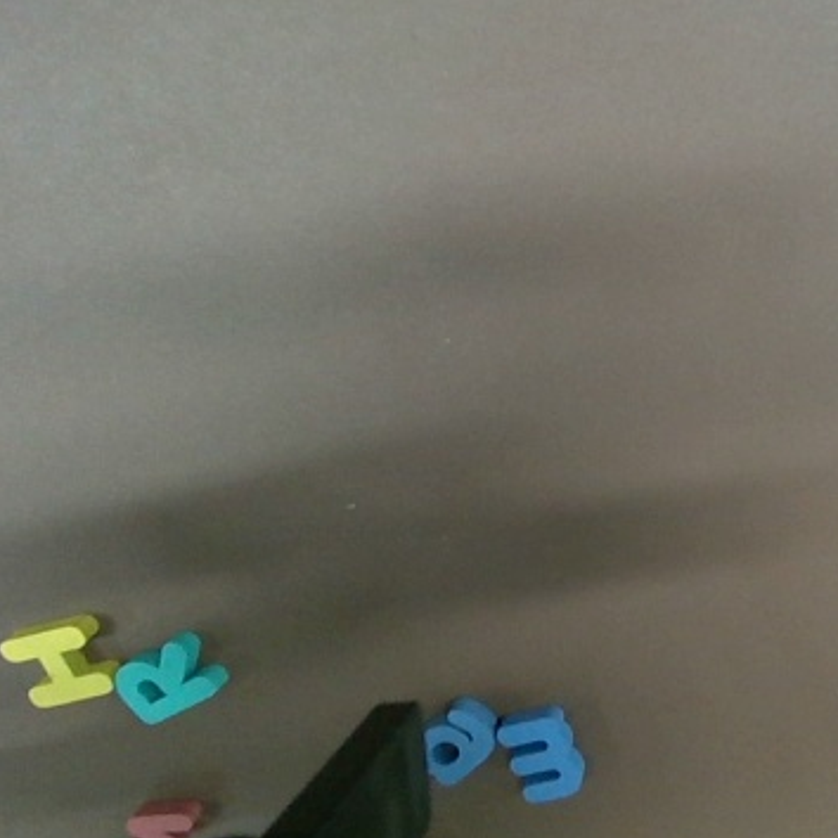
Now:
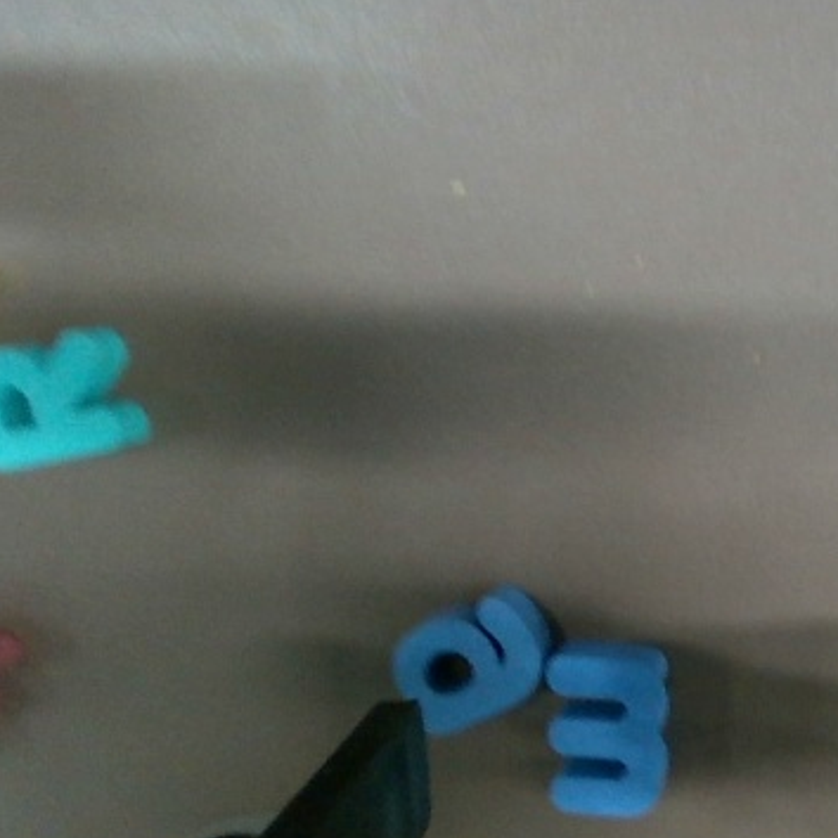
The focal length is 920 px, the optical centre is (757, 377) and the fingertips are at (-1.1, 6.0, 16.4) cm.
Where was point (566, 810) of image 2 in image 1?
[536, 802]
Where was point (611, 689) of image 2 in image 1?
[535, 735]
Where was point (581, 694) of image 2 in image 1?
[520, 743]
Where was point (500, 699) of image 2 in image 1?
[477, 759]
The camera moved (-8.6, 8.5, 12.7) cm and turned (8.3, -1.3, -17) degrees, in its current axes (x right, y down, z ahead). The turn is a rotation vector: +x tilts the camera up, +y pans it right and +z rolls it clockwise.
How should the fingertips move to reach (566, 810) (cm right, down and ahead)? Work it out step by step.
Same point in image 1: (536, 802)
Lens distortion: small
Without the rotation = (536, 802) rotated by (-8.3, 1.3, 17) degrees = (399, 881)
Shift in x = 399 - 566 = -167 px
Pixels from centre = 399 - 757 = -358 px
Depth = (focal length · move right - pixels from centre · move ahead) / shift = (920 · (-8.6) - (-358) · 12.7) / (-167) = (-7912 - (-4546.6)) / (-167) = -3365.4 / (-167) = 20.2 cm
Right of the camera = (x - centre x) · depth / focal length = (566 - 757) · 20.2 / 920 = -4.2 cm
Down from the camera = (y - centre y) · depth / focal length = (810 - 377) · 20.2 / 920 = 9.5 cm
Offset = (right, down, depth) - fingertips = (-4.2, 9.5, 20.2) - (-1.1, 6.0, 16.4) = (-3.1, 3.5, 3.8) cm
Between the fingers? no
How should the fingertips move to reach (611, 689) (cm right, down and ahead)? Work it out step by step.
Same point in image 1: (535, 735)
Lens distortion: small
Without the rotation = (535, 735) rotated by (-8.3, 1.3, 17) degrees = (423, 809)
Shift in x = 423 - 611 = -188 px
Pixels from centre = 423 - 757 = -334 px
Depth = (focal length · move right - pixels from centre · move ahead) / shift = (920 · (-8.6) - (-334) · 12.7) / (-188) = (-7912 - (-4241.8)) / (-188) = -3670.2 / (-188) = 19.5 cm
Right of the camera = (x - centre x) · depth / focal length = (611 - 757) · 19.5 / 920 = -3.1 cm
Down from the camera = (y - centre y) · depth / focal length = (689 - 377) · 19.5 / 920 = 6.6 cm
Offset = (right, down, depth) - fingertips = (-3.1, 6.6, 19.5) - (-1.1, 6.0, 16.4) = (-2.0, 0.6, 3.1) cm
Between the fingers? no
